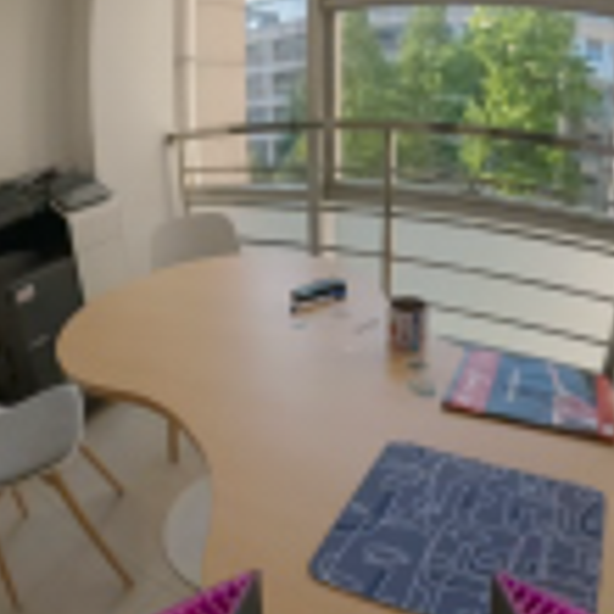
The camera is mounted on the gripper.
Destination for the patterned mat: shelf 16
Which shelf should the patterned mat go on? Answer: Shelf 16
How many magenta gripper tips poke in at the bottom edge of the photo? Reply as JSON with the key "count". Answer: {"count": 2}
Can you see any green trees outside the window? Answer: Yes, there are trees.
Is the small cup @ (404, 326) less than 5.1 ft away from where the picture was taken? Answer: Yes
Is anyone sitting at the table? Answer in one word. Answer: No
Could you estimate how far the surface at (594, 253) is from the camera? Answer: ~6.0 ft
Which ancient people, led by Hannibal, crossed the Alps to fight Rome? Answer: The Carthaginians
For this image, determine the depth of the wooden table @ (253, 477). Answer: ~1.9 ft
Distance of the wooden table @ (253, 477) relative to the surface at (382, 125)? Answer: ~6.3 ft
